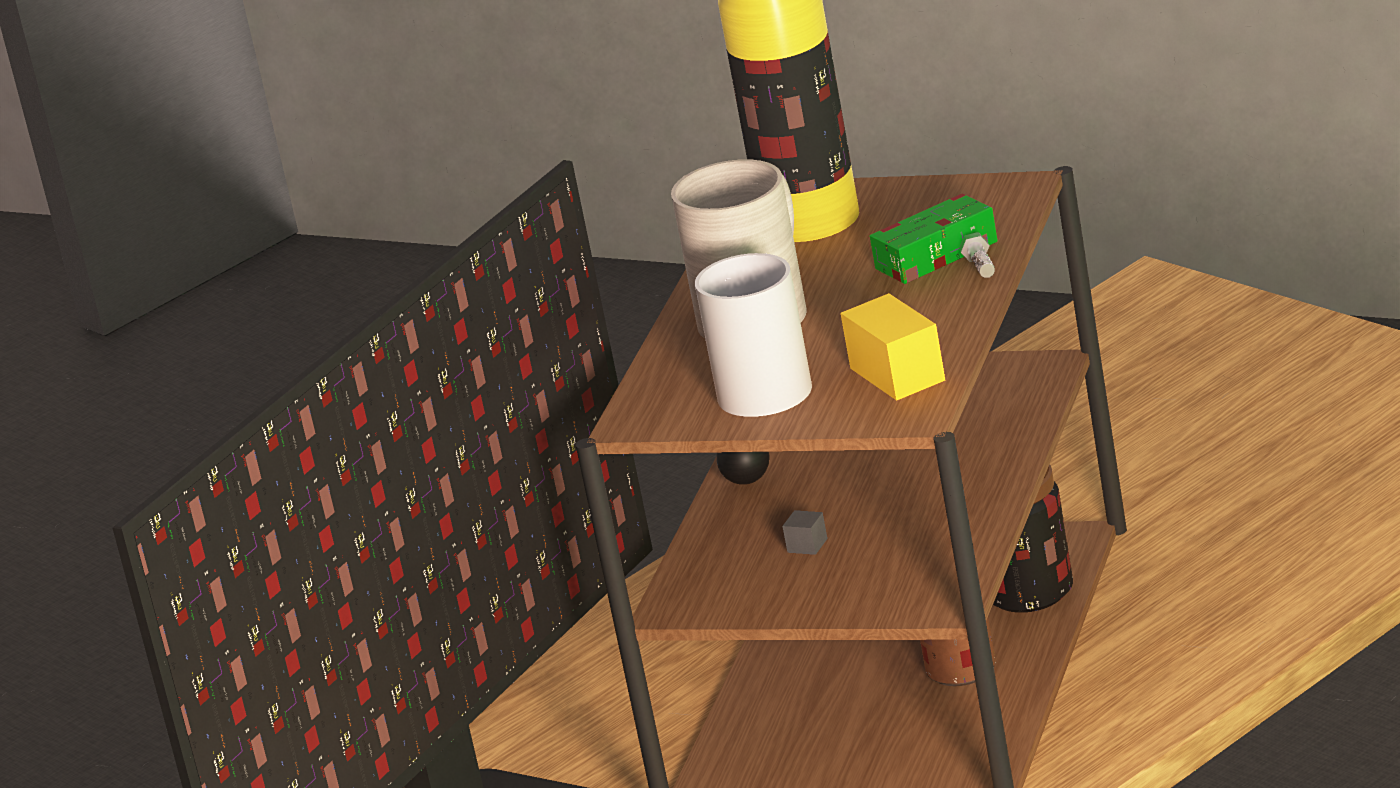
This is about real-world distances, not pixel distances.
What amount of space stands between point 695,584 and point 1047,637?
0.307 m

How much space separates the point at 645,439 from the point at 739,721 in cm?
32.8

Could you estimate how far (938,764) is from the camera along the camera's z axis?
3.326 meters

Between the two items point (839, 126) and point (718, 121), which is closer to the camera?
point (839, 126)

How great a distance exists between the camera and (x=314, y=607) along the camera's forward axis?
310.4 cm

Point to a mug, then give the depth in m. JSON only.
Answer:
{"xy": [753, 334], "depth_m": 3.156}

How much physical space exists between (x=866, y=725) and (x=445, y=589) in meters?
0.359

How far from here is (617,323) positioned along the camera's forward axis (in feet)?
19.162

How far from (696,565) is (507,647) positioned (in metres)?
0.151

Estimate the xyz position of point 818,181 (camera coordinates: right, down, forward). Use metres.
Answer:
(0.088, -0.158, 3.396)

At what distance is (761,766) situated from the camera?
3365 millimetres

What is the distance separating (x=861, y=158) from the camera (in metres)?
5.741

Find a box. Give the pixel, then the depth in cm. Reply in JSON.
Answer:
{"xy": [930, 238], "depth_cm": 332.4}

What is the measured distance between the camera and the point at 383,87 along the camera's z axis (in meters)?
6.048

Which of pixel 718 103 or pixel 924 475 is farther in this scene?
pixel 718 103

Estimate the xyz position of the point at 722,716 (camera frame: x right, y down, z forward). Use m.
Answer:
(0.017, 0.242, 3.436)

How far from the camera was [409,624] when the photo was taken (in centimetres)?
319.9

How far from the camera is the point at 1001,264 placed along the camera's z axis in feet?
10.915

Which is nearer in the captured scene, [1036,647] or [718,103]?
[1036,647]
